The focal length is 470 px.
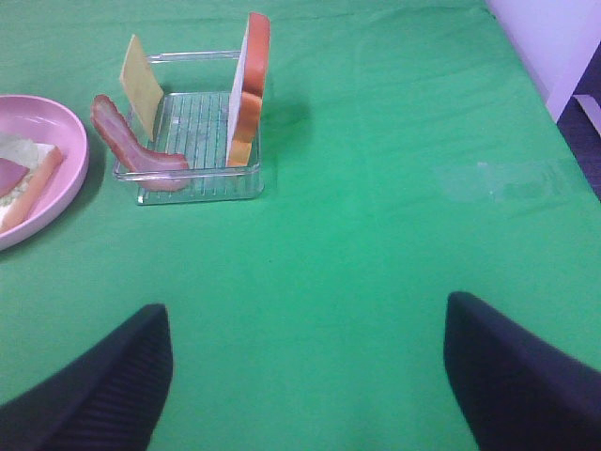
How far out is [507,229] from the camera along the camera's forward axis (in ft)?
1.420

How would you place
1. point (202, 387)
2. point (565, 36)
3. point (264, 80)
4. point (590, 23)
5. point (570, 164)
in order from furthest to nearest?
1. point (565, 36)
2. point (590, 23)
3. point (570, 164)
4. point (264, 80)
5. point (202, 387)

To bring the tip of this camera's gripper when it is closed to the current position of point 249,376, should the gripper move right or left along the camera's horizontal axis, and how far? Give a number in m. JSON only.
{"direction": "left", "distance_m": 0.038}

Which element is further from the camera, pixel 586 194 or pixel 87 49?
pixel 87 49

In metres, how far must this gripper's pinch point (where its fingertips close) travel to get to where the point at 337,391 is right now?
0.246

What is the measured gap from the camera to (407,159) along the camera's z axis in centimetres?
49.1

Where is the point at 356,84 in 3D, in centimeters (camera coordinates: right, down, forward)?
(6.8, -15.2, 57.3)

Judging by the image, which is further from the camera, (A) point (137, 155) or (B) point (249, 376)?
(A) point (137, 155)

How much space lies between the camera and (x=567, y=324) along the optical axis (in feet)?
1.226

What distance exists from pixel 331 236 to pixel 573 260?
0.689 feet

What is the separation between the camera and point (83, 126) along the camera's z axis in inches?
18.98

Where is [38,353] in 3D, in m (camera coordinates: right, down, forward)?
(-0.201, 0.111, 0.364)

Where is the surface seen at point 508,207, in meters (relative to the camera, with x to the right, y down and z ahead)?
(0.198, -0.002, 0.449)

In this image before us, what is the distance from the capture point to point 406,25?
25.73 inches

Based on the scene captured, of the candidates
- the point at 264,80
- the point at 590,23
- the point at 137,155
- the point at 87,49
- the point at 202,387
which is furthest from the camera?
the point at 87,49

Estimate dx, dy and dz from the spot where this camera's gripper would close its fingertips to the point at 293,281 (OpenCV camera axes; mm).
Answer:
(-6, 31, 280)

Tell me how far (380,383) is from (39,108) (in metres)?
0.448

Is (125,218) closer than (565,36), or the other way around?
(125,218)

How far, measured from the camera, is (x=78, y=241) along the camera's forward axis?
430mm

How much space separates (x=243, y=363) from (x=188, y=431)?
5.9 cm

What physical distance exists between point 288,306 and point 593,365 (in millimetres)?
232

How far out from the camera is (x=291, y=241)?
0.427 meters

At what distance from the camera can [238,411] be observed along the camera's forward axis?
0.336 meters

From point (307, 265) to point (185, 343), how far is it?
0.389 ft

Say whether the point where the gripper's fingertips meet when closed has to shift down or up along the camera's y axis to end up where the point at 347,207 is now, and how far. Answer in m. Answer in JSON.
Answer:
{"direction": "up", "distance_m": 0.033}

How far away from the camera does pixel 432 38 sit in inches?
24.93

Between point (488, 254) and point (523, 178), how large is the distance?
4.15 inches
